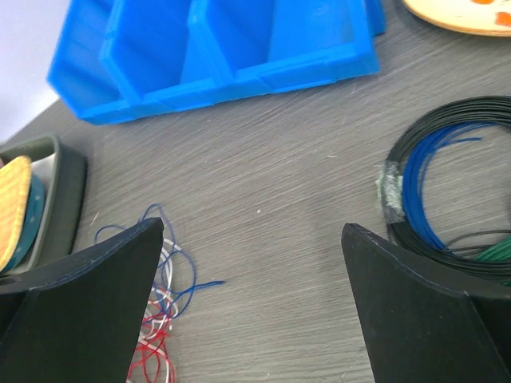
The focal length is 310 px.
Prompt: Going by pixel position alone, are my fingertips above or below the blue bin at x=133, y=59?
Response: below

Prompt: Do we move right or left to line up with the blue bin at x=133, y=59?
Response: left

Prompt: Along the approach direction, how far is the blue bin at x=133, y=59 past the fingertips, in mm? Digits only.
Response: 303

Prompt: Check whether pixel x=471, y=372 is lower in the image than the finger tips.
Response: yes

